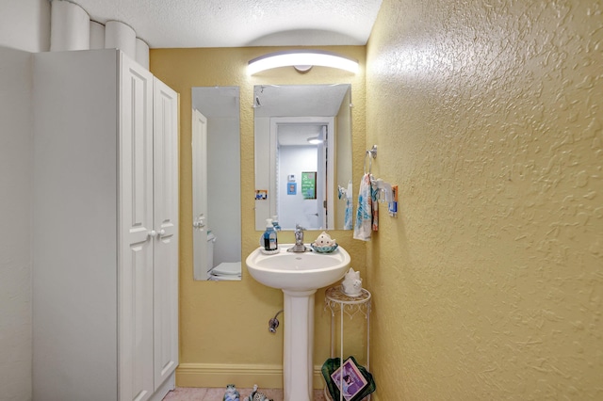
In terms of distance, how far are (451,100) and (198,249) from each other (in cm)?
165

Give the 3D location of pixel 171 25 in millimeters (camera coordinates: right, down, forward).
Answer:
(-758, -1023, 1565)

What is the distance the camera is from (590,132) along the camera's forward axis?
1.29ft

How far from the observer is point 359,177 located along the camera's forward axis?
178 cm

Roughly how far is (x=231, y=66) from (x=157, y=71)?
1.63 feet

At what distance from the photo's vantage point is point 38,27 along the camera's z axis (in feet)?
4.21

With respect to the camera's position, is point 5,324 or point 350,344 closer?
point 5,324

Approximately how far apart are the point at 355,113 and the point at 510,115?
51.4 inches

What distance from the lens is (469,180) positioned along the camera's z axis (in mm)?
683

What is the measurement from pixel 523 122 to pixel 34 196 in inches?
71.9

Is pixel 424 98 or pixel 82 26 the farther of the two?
pixel 82 26

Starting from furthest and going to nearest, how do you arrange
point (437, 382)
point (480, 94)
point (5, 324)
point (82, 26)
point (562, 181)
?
point (82, 26) → point (5, 324) → point (437, 382) → point (480, 94) → point (562, 181)

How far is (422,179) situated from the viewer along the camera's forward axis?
0.96 m

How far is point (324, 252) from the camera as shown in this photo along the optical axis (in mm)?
1629

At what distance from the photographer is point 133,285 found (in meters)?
1.32

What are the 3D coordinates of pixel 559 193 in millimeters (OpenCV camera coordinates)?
(426, -12, 442)

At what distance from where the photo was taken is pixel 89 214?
48.6 inches

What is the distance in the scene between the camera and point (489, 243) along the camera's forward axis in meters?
0.61

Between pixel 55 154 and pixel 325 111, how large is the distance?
1.47 metres

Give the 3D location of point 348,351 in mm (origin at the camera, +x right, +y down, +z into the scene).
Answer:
(308, 999, 1768)

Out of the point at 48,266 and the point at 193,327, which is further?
the point at 193,327

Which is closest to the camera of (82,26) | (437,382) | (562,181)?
(562,181)

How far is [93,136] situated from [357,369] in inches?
70.9
